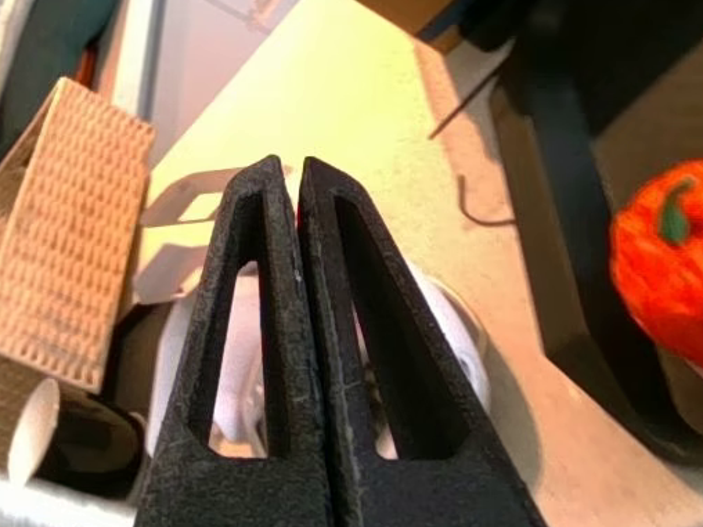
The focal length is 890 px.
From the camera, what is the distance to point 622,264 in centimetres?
39.9

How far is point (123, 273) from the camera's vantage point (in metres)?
0.98

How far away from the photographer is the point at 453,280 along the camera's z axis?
548mm

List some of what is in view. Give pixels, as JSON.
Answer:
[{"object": "wicker house", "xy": [49, 269]}]

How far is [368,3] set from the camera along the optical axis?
63.3 cm
